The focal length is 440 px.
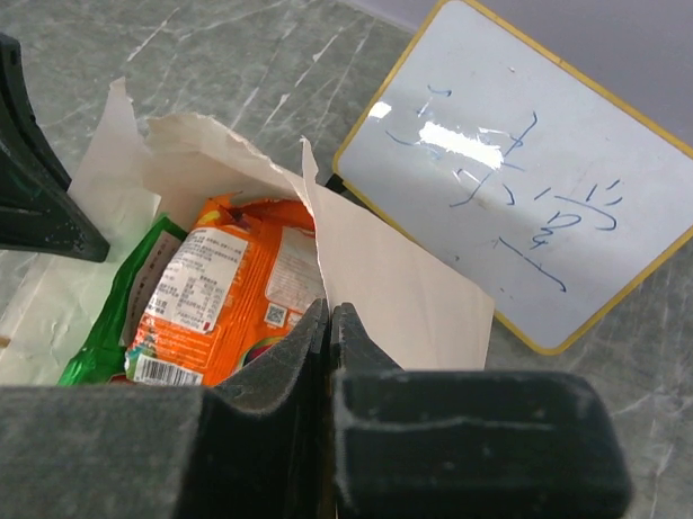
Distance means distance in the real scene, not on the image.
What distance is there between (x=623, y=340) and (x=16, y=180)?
1.662 feet

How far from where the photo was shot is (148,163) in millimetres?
269

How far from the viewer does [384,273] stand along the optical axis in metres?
0.215

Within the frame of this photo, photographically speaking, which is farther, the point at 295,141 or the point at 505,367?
the point at 295,141

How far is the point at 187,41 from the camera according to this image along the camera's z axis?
1.951 feet

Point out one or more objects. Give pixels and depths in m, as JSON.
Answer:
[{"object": "whiteboard", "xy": [523, 180], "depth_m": 0.402}]

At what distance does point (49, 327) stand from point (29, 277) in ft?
0.103

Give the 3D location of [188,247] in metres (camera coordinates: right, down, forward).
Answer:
(-0.093, -0.007, 0.262)

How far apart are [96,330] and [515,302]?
348 mm

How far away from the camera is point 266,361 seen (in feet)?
0.303

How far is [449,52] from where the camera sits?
0.411m

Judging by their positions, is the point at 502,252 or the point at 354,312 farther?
the point at 502,252

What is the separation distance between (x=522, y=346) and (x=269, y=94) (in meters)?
0.419

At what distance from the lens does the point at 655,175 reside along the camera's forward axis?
0.359m

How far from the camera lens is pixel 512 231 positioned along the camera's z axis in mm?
412

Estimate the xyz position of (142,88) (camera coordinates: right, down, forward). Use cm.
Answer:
(-26.8, -22.5, 57.9)

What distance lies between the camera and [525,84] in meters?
0.388

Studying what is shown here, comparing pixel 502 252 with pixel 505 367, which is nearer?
pixel 502 252
